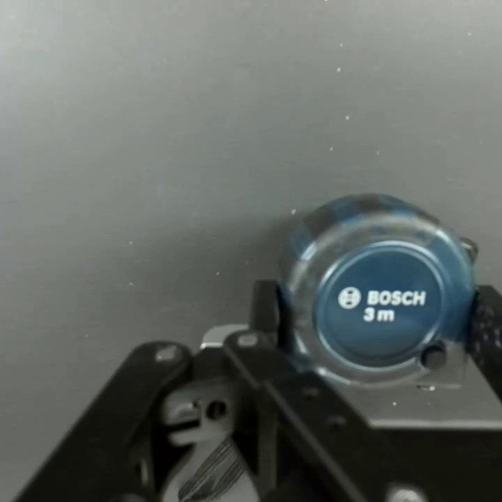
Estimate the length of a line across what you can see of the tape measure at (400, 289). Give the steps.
True size ~ 5.8 cm
Opposite edges: (282, 288), (475, 291)
Size in pixels = sqrt((475 - 282)**2 + (291 - 288)**2) = 193 px
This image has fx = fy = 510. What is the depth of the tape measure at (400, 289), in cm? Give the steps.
Depth = focal length * true size / size in pixels = 510 * 5.8 / 193 = 15.3 cm
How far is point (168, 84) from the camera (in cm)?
18.9
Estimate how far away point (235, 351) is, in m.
0.117
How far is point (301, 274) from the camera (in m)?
0.145
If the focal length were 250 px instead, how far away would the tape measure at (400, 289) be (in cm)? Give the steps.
Depth = focal length * true size / size in pixels = 250 * 5.8 / 193 = 7.5 cm
